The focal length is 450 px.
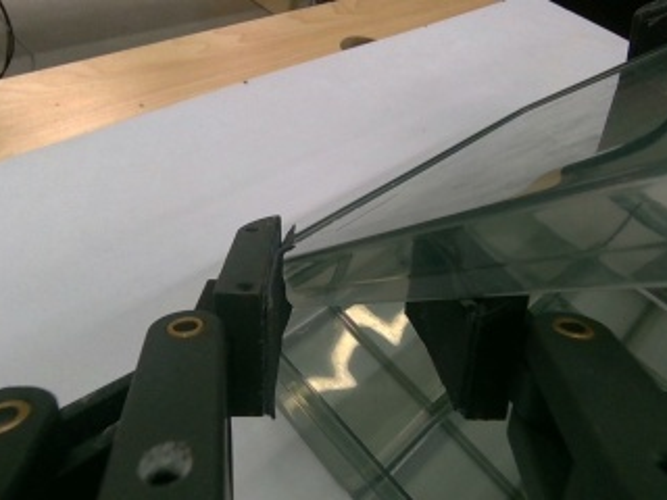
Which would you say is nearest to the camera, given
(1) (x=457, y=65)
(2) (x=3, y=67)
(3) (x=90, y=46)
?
(1) (x=457, y=65)

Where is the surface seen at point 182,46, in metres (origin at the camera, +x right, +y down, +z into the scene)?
(-0.119, -0.160, 0.347)

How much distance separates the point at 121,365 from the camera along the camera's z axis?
0.541 feet

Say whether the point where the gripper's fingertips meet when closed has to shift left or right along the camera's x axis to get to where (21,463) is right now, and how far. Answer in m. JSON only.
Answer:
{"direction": "left", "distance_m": 0.037}

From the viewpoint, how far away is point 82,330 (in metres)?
0.17

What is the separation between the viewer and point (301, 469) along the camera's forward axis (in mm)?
157

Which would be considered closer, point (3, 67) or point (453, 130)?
point (453, 130)

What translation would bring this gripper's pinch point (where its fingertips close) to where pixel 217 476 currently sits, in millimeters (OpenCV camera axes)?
(-14, 22, -65)

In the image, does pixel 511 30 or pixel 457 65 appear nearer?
pixel 457 65

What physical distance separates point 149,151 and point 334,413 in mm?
168

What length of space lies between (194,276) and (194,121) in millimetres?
111

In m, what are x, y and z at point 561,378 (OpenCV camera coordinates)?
(0.032, 0.018, 0.065)

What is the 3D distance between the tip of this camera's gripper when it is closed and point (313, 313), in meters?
0.09

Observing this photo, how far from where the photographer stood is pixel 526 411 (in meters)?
0.08

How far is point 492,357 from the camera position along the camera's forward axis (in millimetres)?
82

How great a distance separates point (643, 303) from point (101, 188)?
0.28 metres

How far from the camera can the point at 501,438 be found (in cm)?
18.0

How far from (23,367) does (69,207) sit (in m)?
0.08

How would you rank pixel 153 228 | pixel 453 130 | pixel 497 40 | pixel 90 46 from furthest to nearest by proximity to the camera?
pixel 90 46 → pixel 497 40 → pixel 453 130 → pixel 153 228

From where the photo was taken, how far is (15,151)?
0.806 ft

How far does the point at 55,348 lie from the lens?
16.3 centimetres

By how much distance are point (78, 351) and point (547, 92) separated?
37.6cm

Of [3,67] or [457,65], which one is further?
[3,67]

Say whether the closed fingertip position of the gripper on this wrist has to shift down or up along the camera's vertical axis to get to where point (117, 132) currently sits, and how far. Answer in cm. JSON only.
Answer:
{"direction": "up", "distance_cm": 6.7}

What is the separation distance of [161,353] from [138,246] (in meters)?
0.15

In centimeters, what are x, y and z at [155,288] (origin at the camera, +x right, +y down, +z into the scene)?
(-7.6, 1.7, 18.9)

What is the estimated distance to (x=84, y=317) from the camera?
0.570 feet
